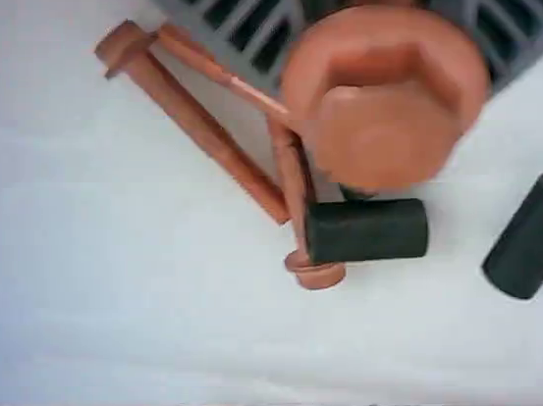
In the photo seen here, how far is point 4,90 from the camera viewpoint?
7.37 inches

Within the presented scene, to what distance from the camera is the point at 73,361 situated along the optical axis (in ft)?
0.71

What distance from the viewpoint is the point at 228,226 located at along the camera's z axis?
202mm

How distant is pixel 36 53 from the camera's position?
18.3 centimetres

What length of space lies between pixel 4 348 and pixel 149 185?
4.32 inches

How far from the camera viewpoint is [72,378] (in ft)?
0.71

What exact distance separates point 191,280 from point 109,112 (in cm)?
8.4

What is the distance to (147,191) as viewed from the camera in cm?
19.9

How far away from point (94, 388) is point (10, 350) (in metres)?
0.04

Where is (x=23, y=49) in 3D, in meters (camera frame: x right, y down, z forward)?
(-0.101, -0.063, 0.183)

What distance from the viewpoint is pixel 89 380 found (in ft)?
0.71

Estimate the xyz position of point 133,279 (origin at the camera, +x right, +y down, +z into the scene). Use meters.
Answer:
(-0.065, 0.036, 0.209)

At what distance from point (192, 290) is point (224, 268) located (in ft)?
0.06

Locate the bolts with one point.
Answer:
[204,131]

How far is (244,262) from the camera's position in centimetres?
20.7
